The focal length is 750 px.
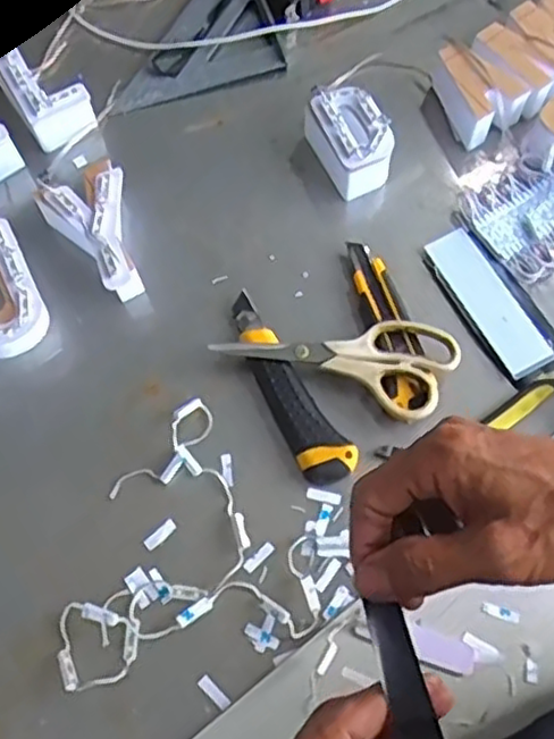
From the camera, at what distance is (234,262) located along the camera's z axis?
64.3 centimetres

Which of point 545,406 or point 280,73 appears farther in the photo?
point 280,73

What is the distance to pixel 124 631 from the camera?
0.54 meters

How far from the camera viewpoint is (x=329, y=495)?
569 mm

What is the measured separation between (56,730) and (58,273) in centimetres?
35.6

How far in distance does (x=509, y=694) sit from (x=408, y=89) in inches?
20.25

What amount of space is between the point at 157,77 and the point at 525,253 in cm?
38.2

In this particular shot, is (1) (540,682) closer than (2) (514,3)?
Yes

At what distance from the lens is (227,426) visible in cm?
59.5

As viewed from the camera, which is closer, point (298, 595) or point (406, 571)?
point (406, 571)

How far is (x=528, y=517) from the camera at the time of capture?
306 millimetres

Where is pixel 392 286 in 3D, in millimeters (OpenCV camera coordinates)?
(95, -68, 615)

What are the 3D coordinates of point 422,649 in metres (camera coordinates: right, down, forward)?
(0.099, 0.190, 0.528)

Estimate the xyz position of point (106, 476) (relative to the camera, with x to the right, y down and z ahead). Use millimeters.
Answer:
(-130, 81, 584)

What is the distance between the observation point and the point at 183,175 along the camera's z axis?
677 mm

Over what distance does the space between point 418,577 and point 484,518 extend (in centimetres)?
3.7

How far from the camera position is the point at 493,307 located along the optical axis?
0.61 meters

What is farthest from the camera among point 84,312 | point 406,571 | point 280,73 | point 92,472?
point 280,73

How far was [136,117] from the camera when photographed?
0.70 meters

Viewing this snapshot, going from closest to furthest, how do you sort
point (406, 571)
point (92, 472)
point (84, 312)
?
point (406, 571), point (92, 472), point (84, 312)

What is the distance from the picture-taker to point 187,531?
56.7cm

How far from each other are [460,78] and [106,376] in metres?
0.41

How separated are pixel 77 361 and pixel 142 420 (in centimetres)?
8.0
